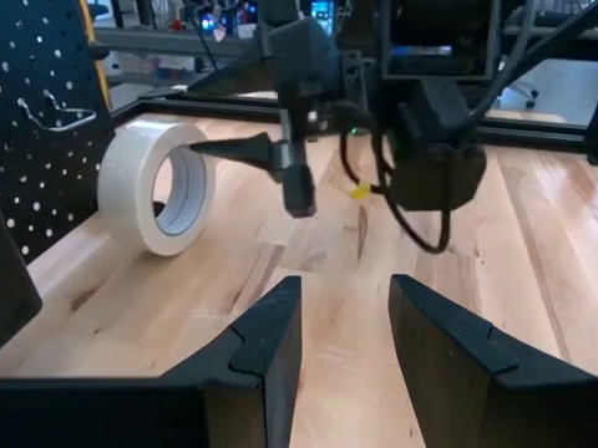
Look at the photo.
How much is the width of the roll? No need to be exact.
0.10 m
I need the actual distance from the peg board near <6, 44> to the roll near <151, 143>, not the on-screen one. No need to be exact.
0.11 m
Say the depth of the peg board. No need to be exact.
0.26 m
